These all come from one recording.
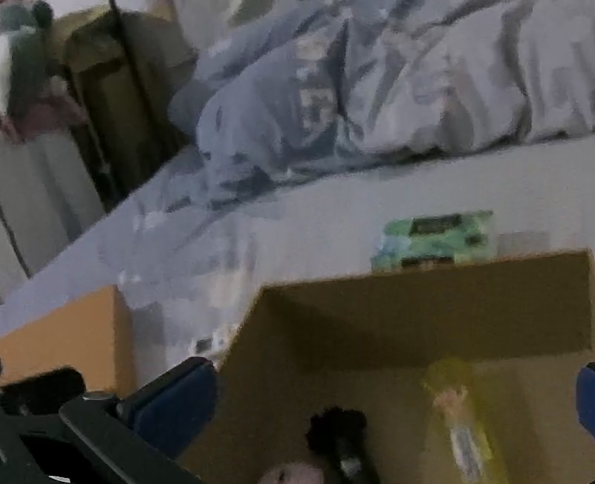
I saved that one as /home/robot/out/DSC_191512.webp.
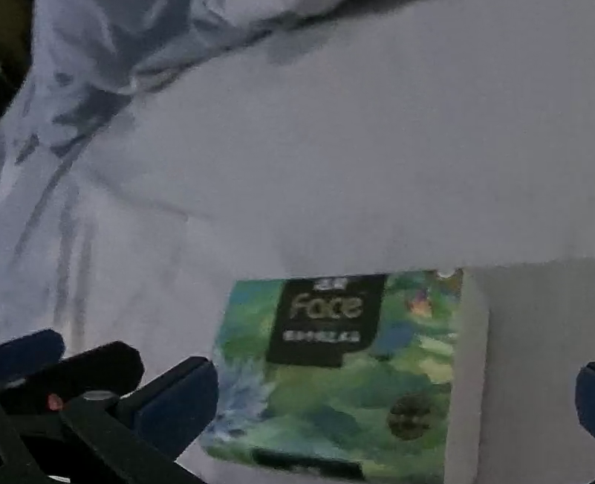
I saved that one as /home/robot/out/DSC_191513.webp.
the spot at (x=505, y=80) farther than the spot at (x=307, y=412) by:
3.9 inches
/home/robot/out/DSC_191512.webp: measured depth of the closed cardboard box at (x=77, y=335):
27.4 inches
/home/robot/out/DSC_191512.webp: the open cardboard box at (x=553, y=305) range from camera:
17.0 inches
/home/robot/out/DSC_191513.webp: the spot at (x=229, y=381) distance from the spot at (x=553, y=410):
6.1 inches
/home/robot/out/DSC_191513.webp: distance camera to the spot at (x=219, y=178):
17.5 inches
